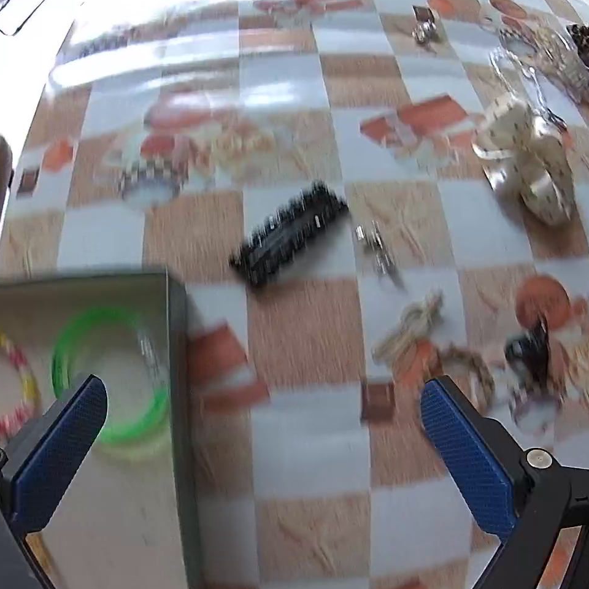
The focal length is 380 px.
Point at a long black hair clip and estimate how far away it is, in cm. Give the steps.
Location: (289, 232)
Edge pixels: (240, 276), (334, 191)
Apparent size = √((334 − 240)² + (276 − 191)²) = 127 px
Physical size ≈ 8.1 cm
Depth = focal length × physical size ÷ apparent size = 380 × 8.1 ÷ 127 = 24.2 cm
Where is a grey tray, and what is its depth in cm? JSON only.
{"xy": [177, 340], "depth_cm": 19.9}
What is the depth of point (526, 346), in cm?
19.1
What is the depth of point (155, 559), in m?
0.171
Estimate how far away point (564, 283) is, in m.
0.208
